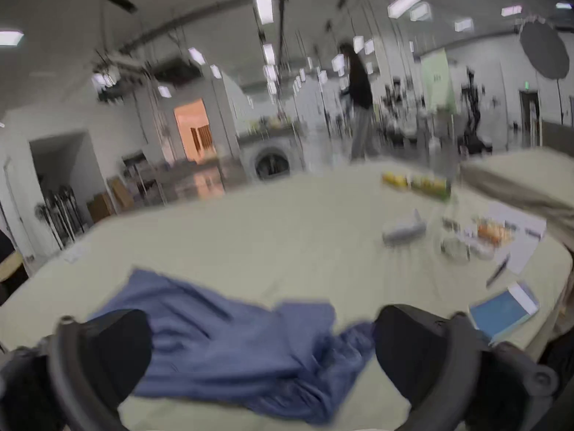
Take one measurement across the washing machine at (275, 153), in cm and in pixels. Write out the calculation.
True size ~ 63.7 cm
Edges: (240, 160), (302, 149)
Size in pixels = sqrt((302 - 240)**2 + (160 - 149)**2) = 63 px
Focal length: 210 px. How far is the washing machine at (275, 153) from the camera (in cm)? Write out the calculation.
Depth = focal length * true size / size in pixels = 210 * 63.7 / 63 = 212.3 cm
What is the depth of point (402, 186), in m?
0.667
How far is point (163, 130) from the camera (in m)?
6.235
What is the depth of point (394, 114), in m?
4.093
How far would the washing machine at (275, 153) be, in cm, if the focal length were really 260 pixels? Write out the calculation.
Depth = focal length * true size / size in pixels = 260 * 63.7 / 63 = 262.9 cm
